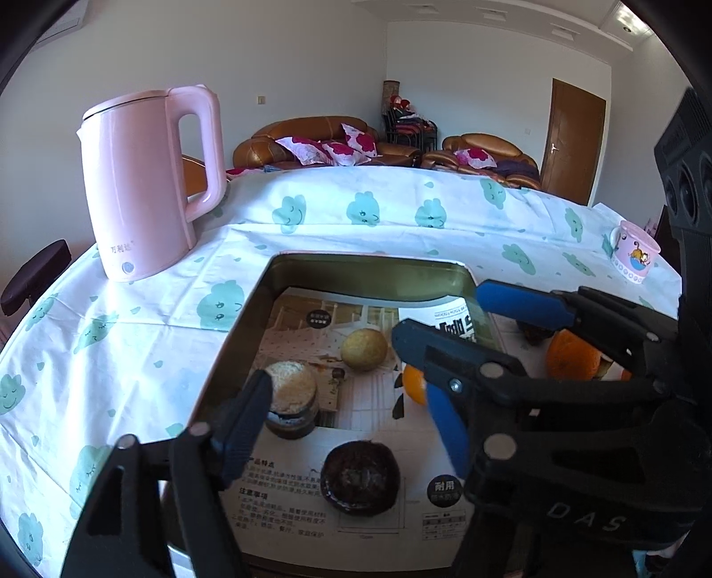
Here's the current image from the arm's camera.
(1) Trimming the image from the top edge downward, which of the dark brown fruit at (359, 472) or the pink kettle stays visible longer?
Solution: The dark brown fruit
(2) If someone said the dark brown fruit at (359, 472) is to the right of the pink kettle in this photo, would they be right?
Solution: Yes
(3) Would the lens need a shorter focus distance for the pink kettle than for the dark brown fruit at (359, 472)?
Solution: No
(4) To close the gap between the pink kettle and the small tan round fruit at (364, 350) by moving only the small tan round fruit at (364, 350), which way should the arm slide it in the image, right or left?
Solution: Left
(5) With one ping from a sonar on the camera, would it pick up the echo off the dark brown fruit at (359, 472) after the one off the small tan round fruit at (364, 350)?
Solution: No
